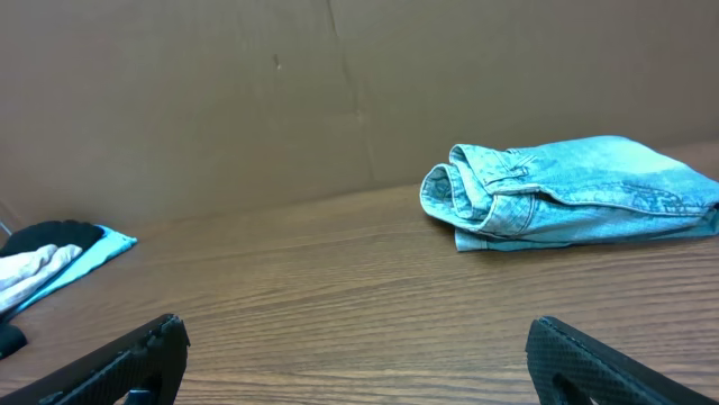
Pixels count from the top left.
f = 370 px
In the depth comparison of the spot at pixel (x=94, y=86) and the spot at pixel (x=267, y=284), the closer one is the spot at pixel (x=267, y=284).
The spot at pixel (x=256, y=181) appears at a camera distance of 677 mm.
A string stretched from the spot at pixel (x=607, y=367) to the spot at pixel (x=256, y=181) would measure 656 mm.
